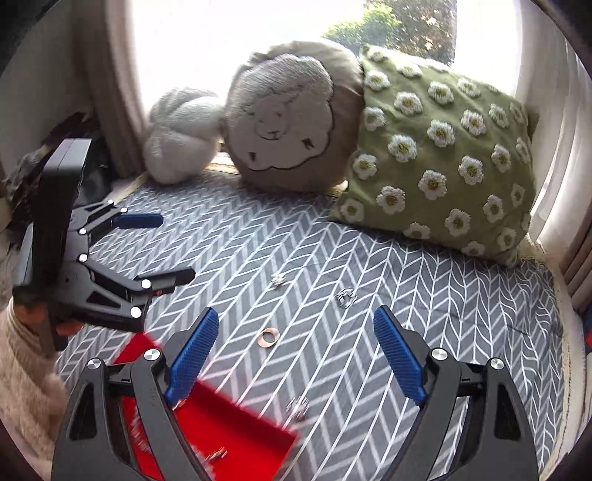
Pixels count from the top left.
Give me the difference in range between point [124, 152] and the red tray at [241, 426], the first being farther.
0.431 m
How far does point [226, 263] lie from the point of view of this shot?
0.347 m
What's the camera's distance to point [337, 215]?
0.395 m
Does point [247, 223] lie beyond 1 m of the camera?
nope
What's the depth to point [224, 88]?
0.495 m
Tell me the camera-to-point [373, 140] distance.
0.328 m
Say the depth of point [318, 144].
0.386 m
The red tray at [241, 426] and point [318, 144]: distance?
0.437 m
